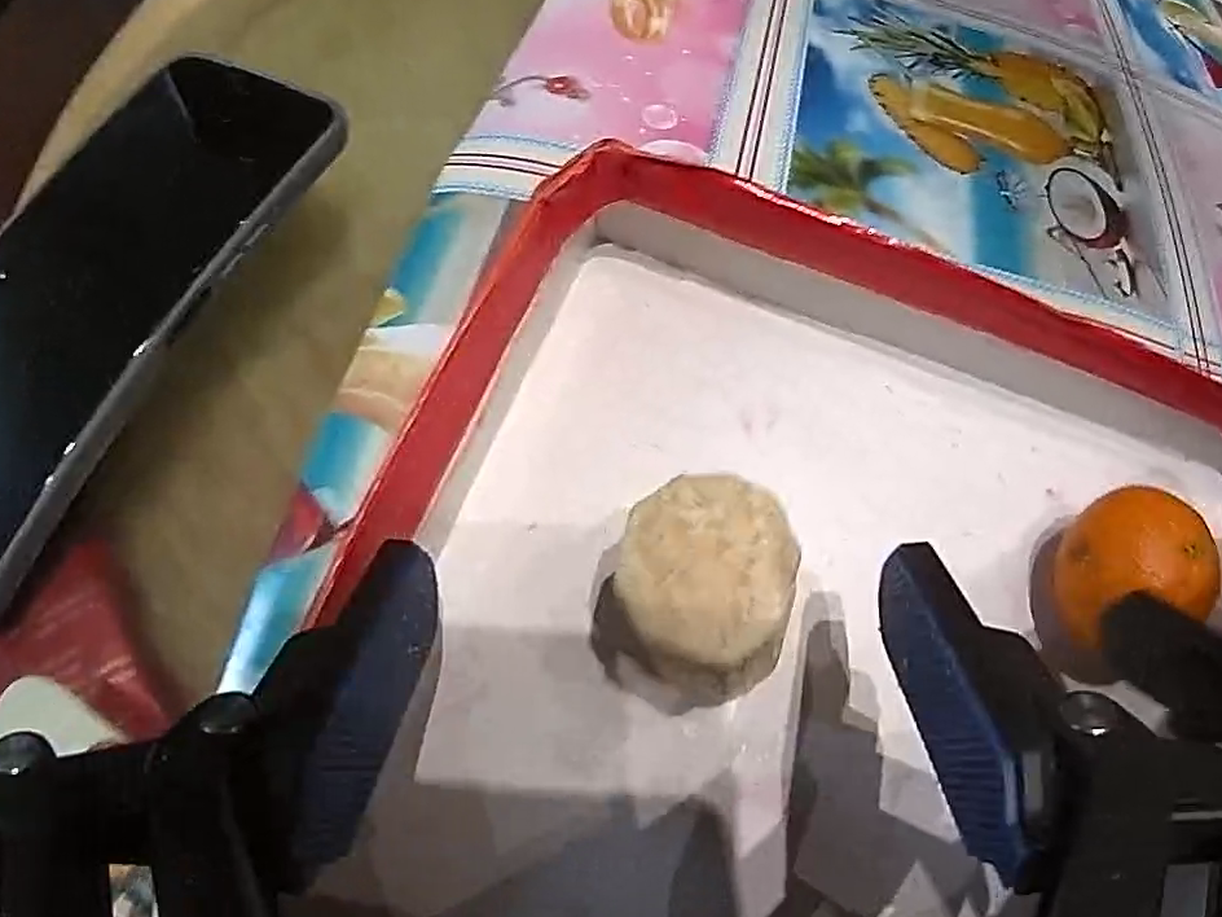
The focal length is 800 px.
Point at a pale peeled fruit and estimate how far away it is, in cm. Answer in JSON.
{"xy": [698, 592], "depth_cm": 11.2}
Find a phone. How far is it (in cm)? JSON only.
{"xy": [84, 321], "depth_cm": 15.5}
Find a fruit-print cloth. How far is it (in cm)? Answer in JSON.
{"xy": [965, 104], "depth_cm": 24.5}
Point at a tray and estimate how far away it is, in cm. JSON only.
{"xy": [460, 360], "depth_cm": 13.7}
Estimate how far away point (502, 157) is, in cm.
20.4
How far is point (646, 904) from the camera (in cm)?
11.4
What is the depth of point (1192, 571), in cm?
12.5
